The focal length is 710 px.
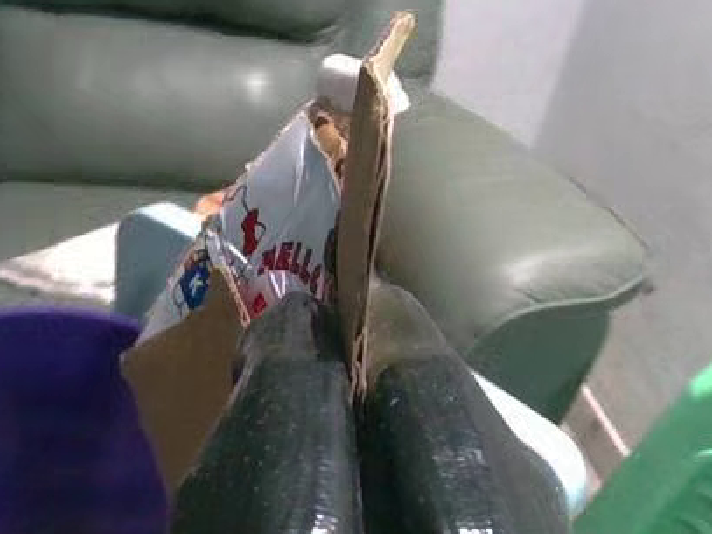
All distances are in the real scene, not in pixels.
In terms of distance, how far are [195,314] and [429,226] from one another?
68.7 centimetres

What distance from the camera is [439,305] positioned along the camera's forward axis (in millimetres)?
772

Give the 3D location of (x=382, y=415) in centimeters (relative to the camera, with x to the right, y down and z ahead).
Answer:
(0.2, 1.4, 6.9)

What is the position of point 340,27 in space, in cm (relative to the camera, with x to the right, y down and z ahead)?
(-2.7, -37.1, 111.1)

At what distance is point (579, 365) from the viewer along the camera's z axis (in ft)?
2.686

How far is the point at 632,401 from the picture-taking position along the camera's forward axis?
119.9cm

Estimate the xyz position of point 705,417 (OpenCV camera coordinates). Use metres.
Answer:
(0.283, 0.123, 0.611)

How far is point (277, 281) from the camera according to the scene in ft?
0.486

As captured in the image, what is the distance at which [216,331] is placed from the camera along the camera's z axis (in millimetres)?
163

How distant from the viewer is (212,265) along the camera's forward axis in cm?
17.1

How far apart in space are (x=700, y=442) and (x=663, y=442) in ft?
0.114

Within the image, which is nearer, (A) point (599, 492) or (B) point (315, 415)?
(B) point (315, 415)

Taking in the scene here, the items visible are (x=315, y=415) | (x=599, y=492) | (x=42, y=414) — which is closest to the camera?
(x=315, y=415)

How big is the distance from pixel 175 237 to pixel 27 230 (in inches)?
17.45

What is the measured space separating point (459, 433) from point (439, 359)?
12mm

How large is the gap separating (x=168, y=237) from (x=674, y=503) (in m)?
0.479

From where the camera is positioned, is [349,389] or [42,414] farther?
[42,414]

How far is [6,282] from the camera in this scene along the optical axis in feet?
2.534

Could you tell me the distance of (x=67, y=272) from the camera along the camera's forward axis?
803 mm

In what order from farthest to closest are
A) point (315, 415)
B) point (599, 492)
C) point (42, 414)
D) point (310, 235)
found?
point (599, 492)
point (42, 414)
point (310, 235)
point (315, 415)

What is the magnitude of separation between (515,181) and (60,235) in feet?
1.835

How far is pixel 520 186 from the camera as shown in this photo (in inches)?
34.23
